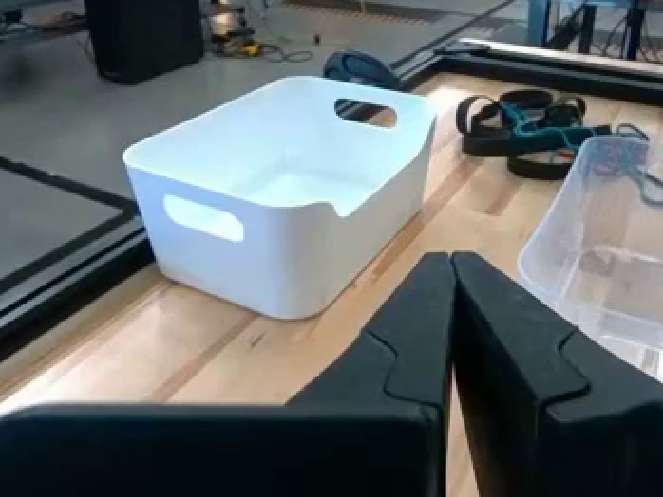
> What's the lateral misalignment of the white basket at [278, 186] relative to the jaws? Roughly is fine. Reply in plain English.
With respect to the gripper tips, the lateral displacement of the white basket at [278, 186] is 108 mm left.
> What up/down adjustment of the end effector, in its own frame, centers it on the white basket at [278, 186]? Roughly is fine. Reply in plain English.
For the arm to point straight at the white basket at [278, 186], its up/down shift in gripper coordinates is 120 mm down.
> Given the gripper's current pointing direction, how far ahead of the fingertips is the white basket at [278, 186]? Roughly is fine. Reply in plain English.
The approach-axis offset between the TCP and the white basket at [278, 186] is 364 mm.
